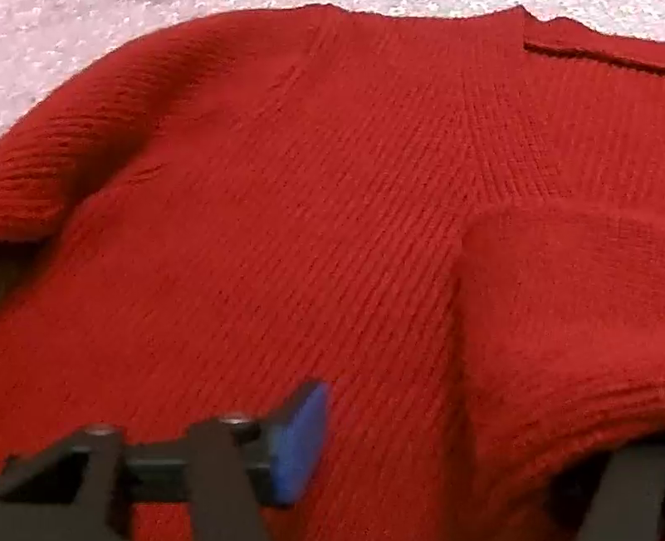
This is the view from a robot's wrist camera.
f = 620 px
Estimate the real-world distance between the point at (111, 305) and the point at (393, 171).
approx 0.127 metres
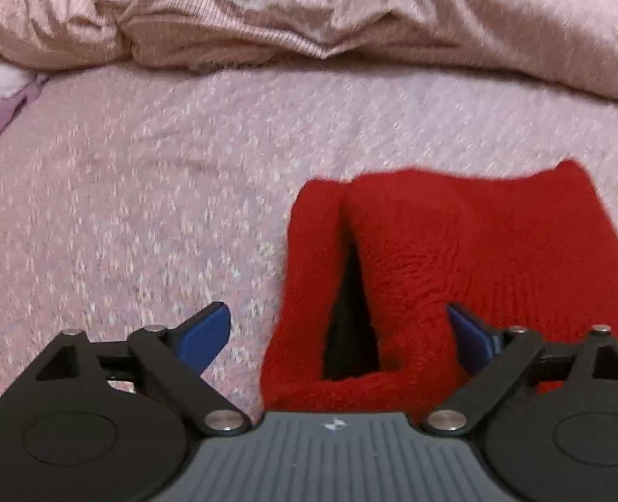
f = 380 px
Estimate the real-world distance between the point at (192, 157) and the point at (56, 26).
approx 0.423 metres
